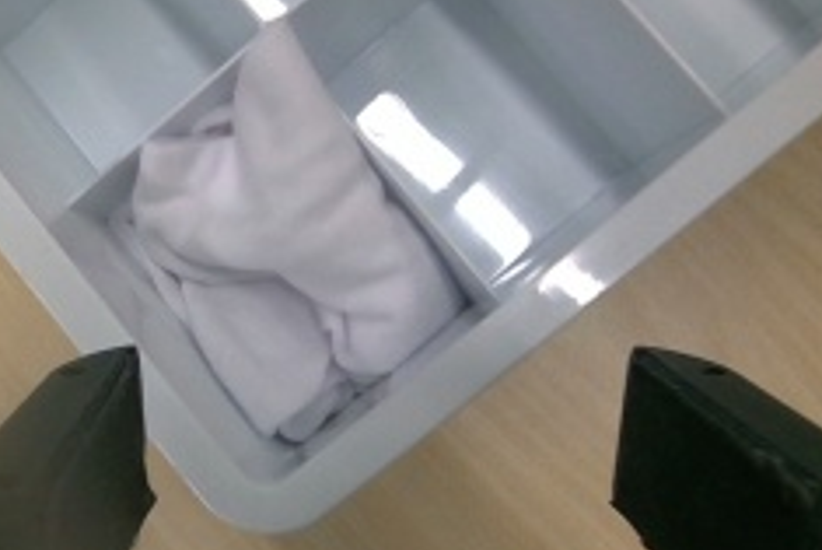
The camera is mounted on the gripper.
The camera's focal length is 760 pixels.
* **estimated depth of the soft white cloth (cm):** 17
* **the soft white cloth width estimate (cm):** 6
